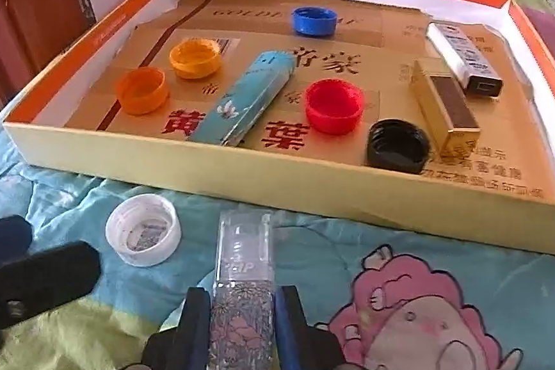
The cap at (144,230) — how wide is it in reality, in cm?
The cap at (144,230): about 3.1 centimeters.
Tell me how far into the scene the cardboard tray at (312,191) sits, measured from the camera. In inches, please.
Around 5.9 inches.
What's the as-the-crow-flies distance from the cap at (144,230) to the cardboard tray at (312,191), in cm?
It's about 7.3 centimeters.
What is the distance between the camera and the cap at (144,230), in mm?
I'd estimate 165 millimeters.
